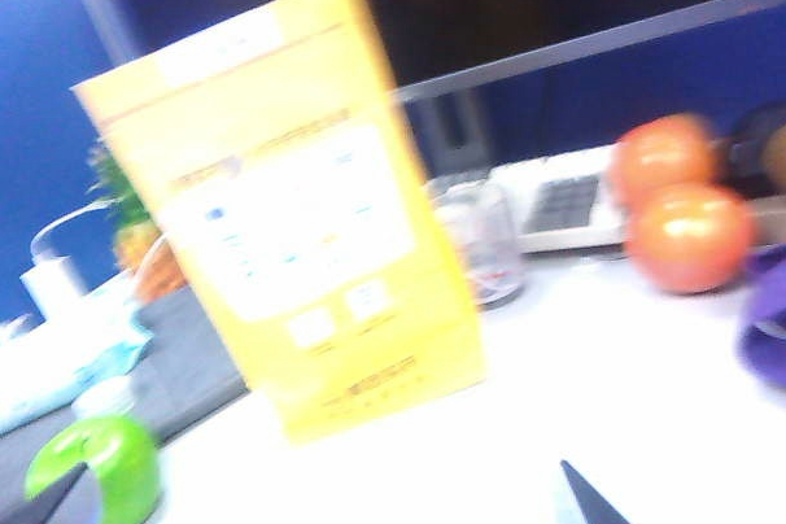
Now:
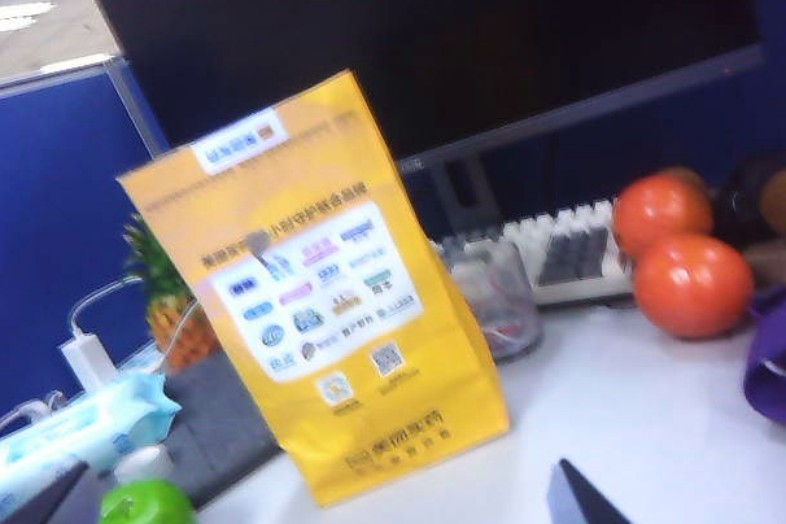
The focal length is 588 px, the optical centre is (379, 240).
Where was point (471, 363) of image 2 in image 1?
[453, 309]
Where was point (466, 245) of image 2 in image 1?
[450, 188]
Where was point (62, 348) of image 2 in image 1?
[24, 277]
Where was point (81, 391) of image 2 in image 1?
[41, 320]
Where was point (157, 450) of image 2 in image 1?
[120, 383]
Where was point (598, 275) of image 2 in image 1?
[587, 224]
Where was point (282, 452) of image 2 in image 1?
[249, 391]
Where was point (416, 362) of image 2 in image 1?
[397, 305]
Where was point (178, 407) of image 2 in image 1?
[145, 340]
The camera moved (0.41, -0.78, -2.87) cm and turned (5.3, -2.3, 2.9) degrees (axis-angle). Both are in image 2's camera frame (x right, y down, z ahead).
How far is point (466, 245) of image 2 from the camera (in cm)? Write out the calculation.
In image 1: (450, 188)
Lens distortion: small
Without the rotation = (450, 188) rotated by (-5.3, 2.3, -2.9) degrees = (472, 238)
Disparity in y = 238 - 245 = -7 px, too small to triangulate
Depth ≈ 68.7 cm
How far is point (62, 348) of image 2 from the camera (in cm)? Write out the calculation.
In image 1: (24, 277)
Lens distortion: small
Without the rotation = (24, 277) rotated by (-5.3, 2.3, -2.9) degrees = (55, 348)
Disparity in x = 55 - 62 = -7 px, too small to triangulate
Depth ≈ 78.7 cm
